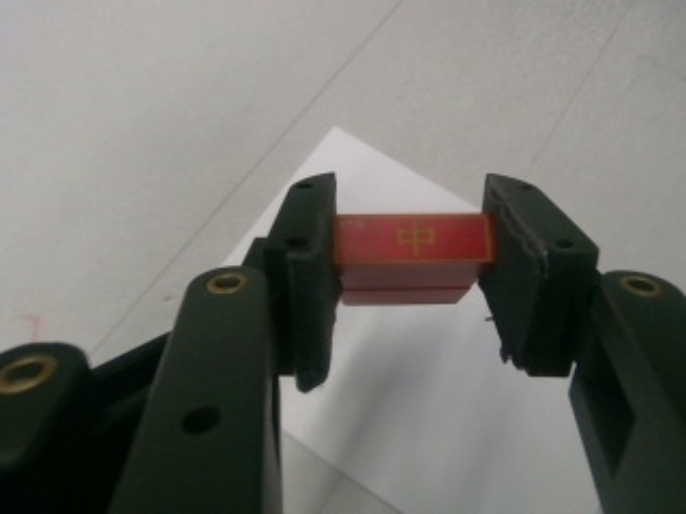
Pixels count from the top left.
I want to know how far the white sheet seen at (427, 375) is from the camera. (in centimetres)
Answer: Along the camera's viewing axis, the white sheet seen at (427, 375) is 15.6 centimetres out.
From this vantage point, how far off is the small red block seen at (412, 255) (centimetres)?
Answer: The small red block seen at (412, 255) is at a depth of 10.0 centimetres.
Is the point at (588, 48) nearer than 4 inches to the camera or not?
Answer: nope
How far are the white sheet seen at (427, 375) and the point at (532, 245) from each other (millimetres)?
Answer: The straight-line distance between the white sheet seen at (427, 375) and the point at (532, 245) is 86 millimetres.
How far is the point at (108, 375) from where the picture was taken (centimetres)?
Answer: The point at (108, 375) sits 7.3 centimetres from the camera.
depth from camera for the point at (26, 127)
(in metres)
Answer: The distance from the camera to the point at (26, 127) is 0.194 metres.
